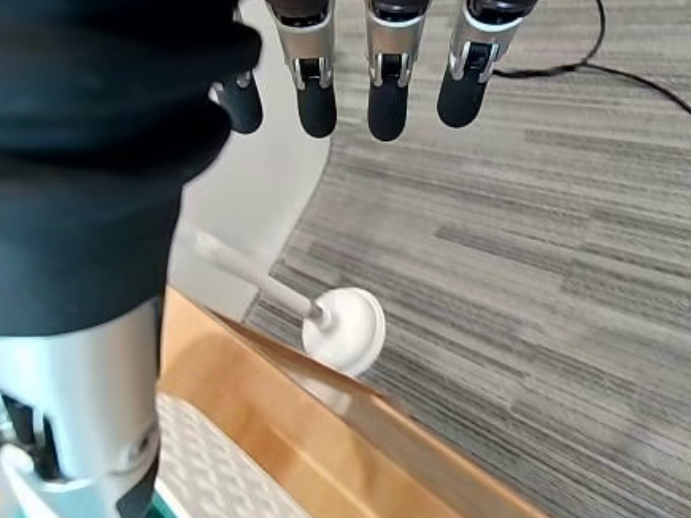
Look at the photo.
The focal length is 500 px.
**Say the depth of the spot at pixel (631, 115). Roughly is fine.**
It's about 67 cm away.

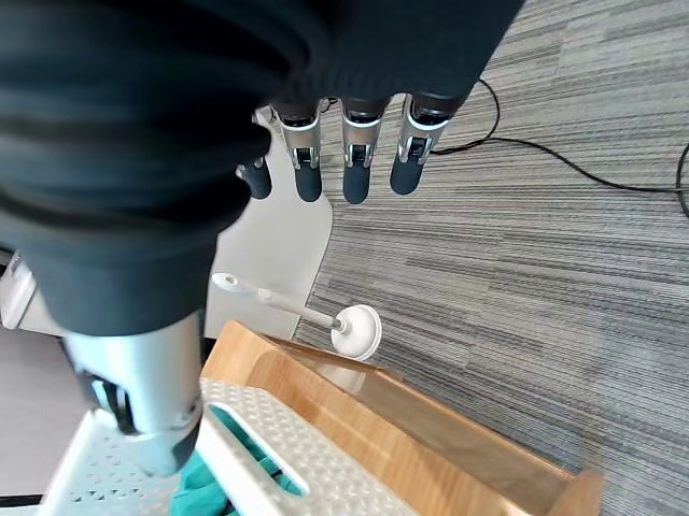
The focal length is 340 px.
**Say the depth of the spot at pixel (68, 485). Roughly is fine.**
It's about 22 cm away.

